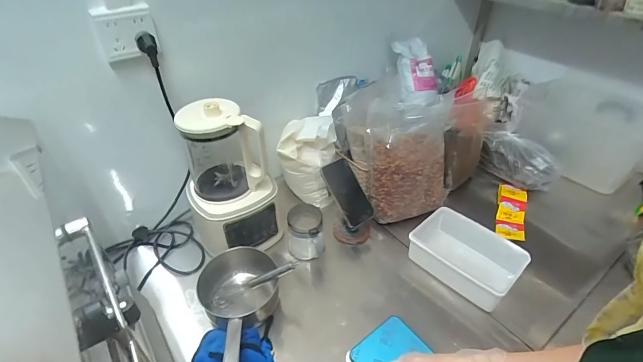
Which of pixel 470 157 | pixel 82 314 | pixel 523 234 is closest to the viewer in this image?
pixel 82 314

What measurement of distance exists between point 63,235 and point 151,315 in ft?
1.33

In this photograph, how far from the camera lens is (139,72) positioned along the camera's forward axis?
2.207 feet

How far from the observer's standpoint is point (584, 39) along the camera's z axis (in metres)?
1.04

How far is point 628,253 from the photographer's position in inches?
32.51

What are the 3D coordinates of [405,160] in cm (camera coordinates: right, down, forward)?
(19.9, -4.8, 83.8)

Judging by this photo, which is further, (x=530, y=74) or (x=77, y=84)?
(x=530, y=74)

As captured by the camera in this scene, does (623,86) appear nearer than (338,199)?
No

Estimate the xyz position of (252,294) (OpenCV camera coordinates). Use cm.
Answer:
(-14.6, 24.3, 75.2)

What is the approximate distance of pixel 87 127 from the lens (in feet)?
2.33

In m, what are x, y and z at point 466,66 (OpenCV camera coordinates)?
(0.539, -0.426, 1.306)

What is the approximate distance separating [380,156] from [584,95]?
716 mm

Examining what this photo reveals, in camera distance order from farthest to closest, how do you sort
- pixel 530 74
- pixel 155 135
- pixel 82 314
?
pixel 530 74
pixel 155 135
pixel 82 314

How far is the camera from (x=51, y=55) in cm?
62.2

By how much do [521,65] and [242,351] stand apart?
120.6cm

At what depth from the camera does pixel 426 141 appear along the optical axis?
2.926ft

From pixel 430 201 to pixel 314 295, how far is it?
14.68 inches

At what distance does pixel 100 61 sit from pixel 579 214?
1.23 meters

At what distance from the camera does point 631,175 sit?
3.272ft

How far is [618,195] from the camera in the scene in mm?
994

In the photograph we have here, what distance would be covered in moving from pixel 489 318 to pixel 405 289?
174 millimetres

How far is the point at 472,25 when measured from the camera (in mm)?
1485

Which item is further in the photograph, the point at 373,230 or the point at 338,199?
the point at 373,230
